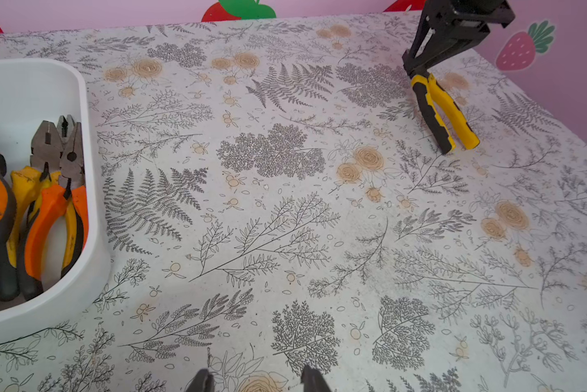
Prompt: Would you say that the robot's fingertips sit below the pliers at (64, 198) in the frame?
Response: yes

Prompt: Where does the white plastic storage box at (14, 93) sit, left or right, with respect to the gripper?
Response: left

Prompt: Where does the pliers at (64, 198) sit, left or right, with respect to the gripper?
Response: left

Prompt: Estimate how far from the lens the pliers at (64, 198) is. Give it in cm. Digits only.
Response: 23.2

